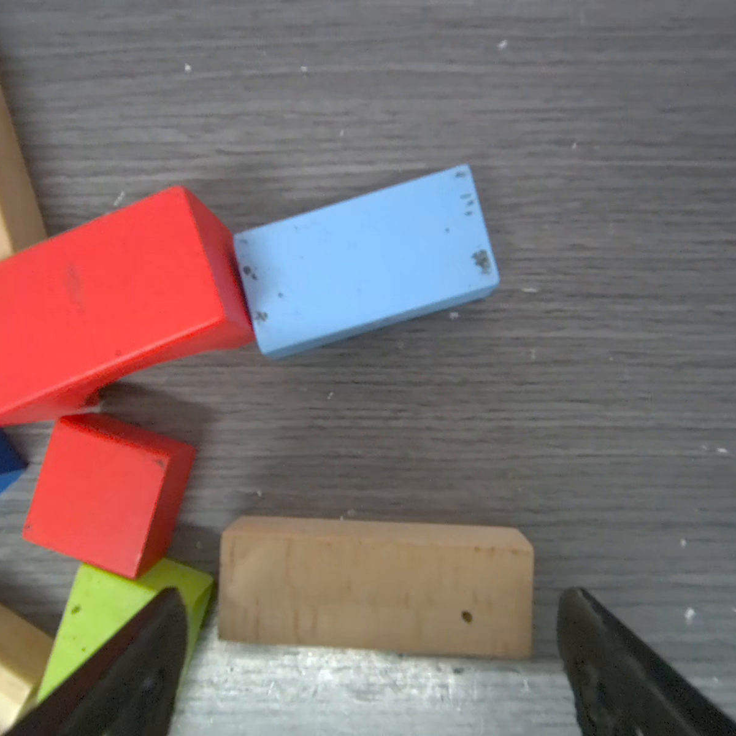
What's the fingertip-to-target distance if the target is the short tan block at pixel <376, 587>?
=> 0.3 centimetres
